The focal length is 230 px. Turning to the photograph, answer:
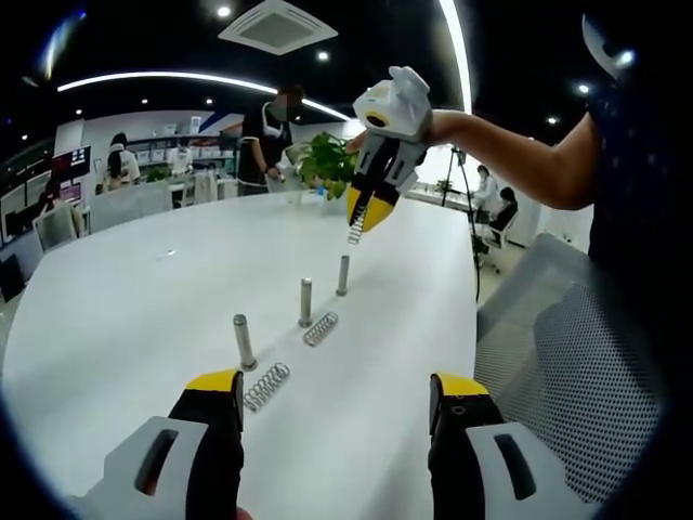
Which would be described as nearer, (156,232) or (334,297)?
(334,297)

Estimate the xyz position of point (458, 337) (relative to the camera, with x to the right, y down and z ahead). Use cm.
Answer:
(14.8, 8.8, 26.1)

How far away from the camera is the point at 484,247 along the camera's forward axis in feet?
10.343

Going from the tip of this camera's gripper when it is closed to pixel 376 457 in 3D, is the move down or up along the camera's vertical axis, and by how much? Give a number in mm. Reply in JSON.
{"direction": "down", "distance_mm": 78}

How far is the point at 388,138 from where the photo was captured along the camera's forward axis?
0.247 m

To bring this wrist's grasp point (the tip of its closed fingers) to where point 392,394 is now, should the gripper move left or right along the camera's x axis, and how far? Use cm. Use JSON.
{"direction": "right", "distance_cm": 4.0}

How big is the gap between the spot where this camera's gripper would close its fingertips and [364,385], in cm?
9.0

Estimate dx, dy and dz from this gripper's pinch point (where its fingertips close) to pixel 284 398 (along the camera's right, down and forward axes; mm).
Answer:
(-54, 50, 52)

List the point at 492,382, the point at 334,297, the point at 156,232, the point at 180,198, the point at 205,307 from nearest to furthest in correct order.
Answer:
the point at 492,382, the point at 205,307, the point at 334,297, the point at 156,232, the point at 180,198

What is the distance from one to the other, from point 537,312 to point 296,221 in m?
0.679

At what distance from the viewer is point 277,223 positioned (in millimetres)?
684

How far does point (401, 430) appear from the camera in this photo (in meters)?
0.146

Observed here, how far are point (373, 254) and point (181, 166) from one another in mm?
3442

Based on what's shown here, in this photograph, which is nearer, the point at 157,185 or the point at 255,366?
the point at 255,366

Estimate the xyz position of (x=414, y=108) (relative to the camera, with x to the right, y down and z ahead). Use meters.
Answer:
(0.072, -0.164, 0.186)

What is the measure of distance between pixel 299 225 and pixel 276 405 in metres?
0.580

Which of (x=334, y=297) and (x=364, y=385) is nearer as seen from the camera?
(x=364, y=385)

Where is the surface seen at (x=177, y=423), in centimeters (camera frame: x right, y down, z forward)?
(-5.9, 5.4, 5.0)

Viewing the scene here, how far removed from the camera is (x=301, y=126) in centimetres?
506.9

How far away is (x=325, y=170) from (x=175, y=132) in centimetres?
452.5

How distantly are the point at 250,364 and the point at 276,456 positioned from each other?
93 mm

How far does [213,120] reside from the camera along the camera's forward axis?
11.302 feet

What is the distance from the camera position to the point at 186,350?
0.189 meters

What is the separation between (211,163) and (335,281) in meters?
4.733

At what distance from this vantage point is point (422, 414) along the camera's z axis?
16.1 centimetres

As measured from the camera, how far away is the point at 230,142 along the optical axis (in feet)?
10.574

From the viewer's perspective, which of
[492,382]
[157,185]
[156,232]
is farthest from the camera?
[157,185]
